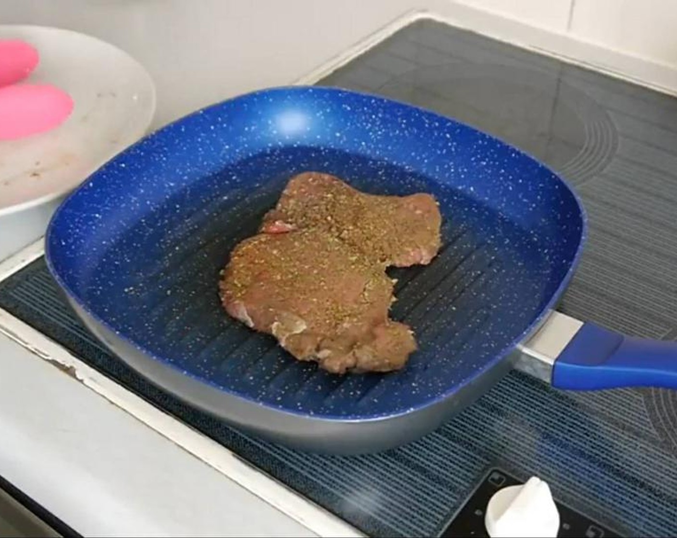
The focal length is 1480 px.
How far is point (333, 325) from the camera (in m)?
0.799
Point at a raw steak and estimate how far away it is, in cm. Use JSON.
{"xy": [332, 272], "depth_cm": 83.3}
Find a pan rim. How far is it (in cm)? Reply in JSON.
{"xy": [305, 414], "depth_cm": 71.7}
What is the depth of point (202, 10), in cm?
116.3
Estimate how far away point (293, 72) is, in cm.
109.3
